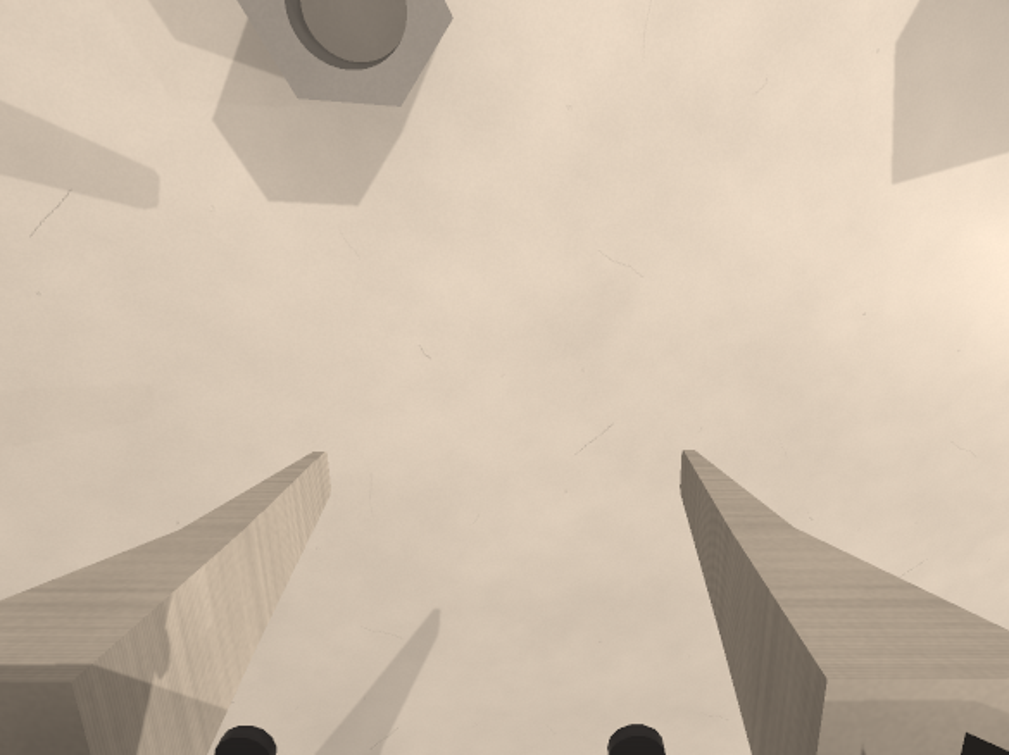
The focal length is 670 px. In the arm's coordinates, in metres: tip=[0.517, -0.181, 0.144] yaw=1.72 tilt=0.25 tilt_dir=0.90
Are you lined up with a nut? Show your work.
Nut: pixel (297, 43)
Where the gripper would land: (477, 315)
Error right in the image ≈ -0.036 m
Error up in the image ≈ 0.076 m
Image right, in the arm's axes = (cos(yaw), sin(yaw)) = (cos(1.72), sin(1.72)) = (-0.149, 0.989)
Image up, in the arm's axes = (-sin(yaw), cos(yaw)) = (-0.989, -0.149)
Move = error right * image right + error up * image up = -0.036 * (-0.149, 0.989) + 0.076 * (-0.989, -0.149) = (-0.070, -0.047) m
New position = tip + move = (0.517, -0.181) + (-0.070, -0.047) = (0.447, -0.228) m
Distance to move = sqrt((-0.070)^2 + (-0.047)^2) = 0.084 m
Lined up (within 0.02 m)? 0.084 >= 0.02, so no
